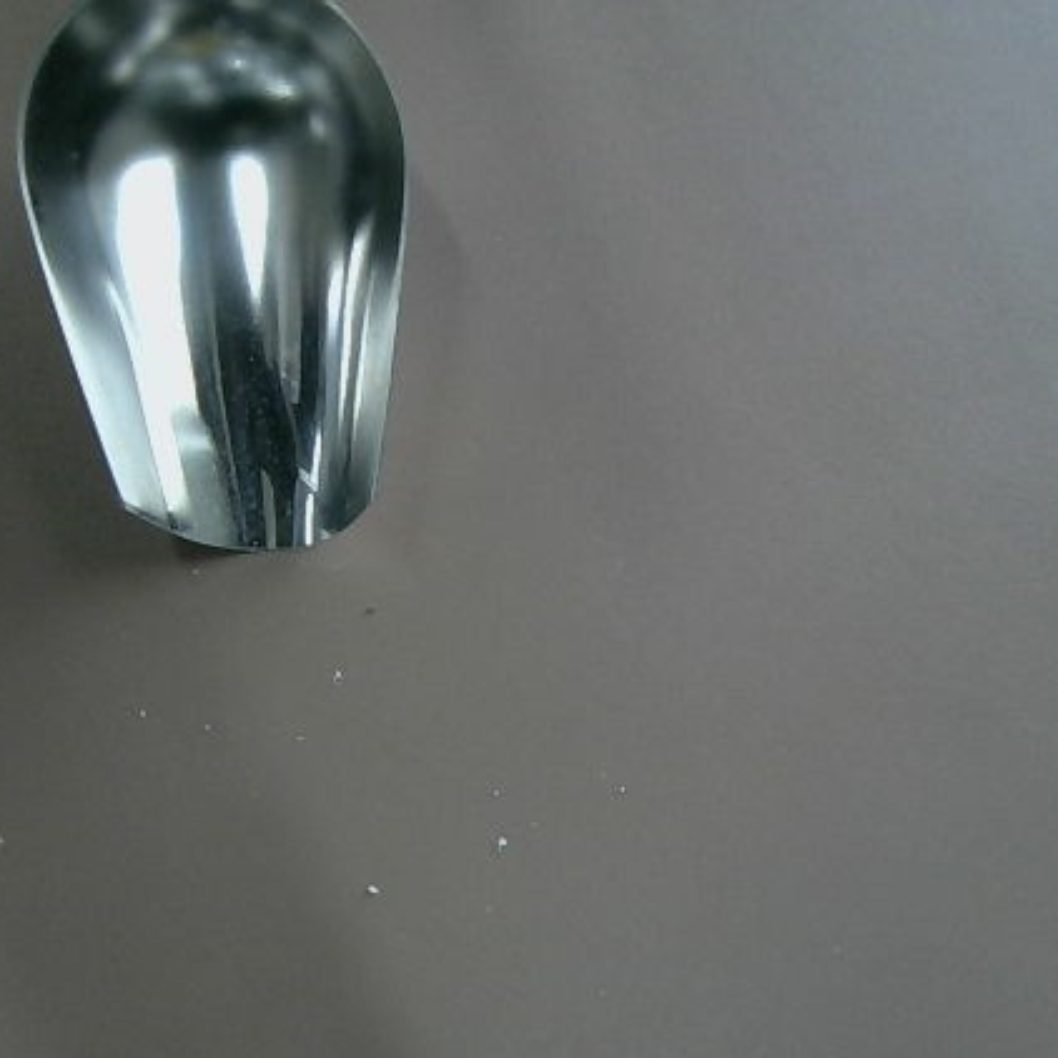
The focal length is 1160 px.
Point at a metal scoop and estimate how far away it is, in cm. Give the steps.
Pixel: (226, 274)
Opposite edges: (46, 275), (399, 275)
Apparent span = 399 - 46 = 353 px
Physical span ≈ 8.9 cm
Distance from the camera = focal length × physical span / apparent span = 1160 × 8.9 / 353 = 29.2 cm
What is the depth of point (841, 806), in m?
0.34
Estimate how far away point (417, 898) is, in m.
0.34
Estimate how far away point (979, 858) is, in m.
0.34
